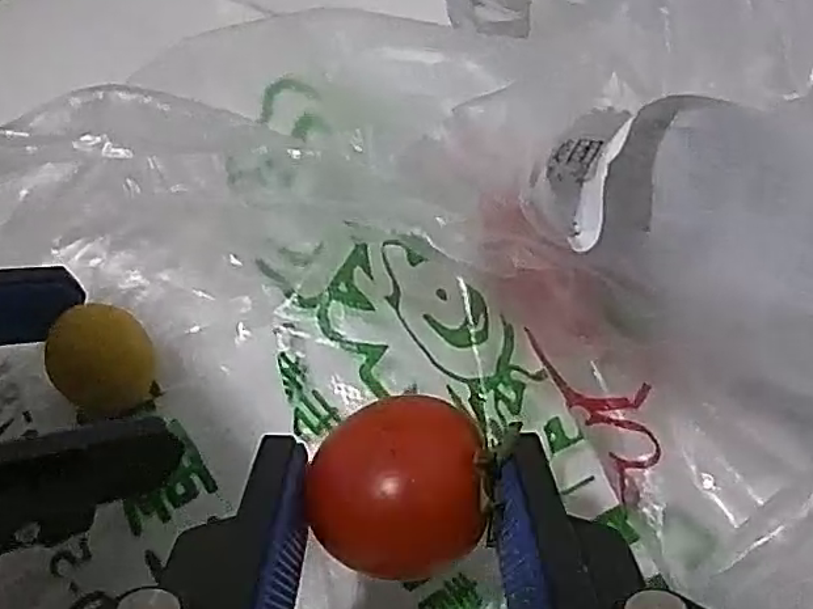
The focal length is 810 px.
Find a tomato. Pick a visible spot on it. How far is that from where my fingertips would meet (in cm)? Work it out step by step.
Where the fingertips would meet: pixel (405, 464), depth ≈ 12.9 cm
Tomato: pixel (397, 486), depth ≈ 10.7 cm
Forward = object depth − fingertip depth = 10.7 − 12.9 = -2.2 cm
Right of the fingertips ≈ -0.1 cm
Down from the fingertips ≈ -0.3 cm
Distance = √(forward² + right² + down²) = √((-2.2)² + (-0.1)² + (-0.3)²) = 2.2 cm
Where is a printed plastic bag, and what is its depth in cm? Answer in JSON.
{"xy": [411, 307], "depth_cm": 17.1}
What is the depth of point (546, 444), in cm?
15.1
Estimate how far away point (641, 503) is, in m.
0.134
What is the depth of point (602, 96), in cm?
12.3
